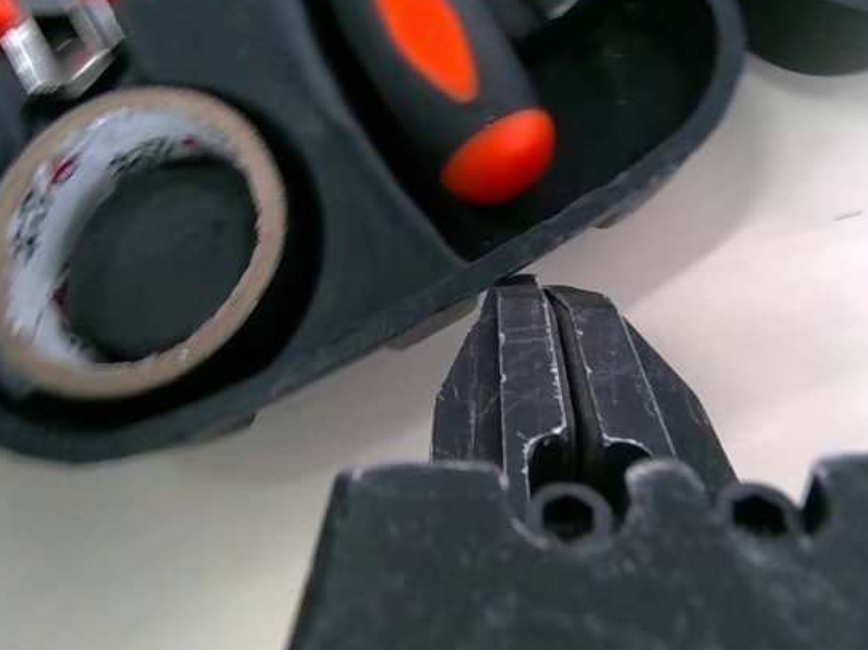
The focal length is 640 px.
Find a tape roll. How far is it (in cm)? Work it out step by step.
Position in the image: (130, 132)
Opposite edges: (140, 88), (140, 393)
Span in the image = 393 - 88 = 305 px
Actual span: about 5.3 cm
Depth = focal length * actual span / span in the image = 640 * 5.3 / 305 = 11.1 cm
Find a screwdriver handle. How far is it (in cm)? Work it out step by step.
Position in the image: (429, 44)
Opposite edges: (367, 69), (481, 1)
Span in the image = sqrt((481 - 367)^2 + (69 - 1)^2) = 133 px
Actual span: about 2.5 cm
Depth = focal length * actual span / span in the image = 640 * 2.5 / 133 = 12.0 cm
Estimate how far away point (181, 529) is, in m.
0.118
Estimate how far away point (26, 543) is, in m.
0.118
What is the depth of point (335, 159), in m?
0.114
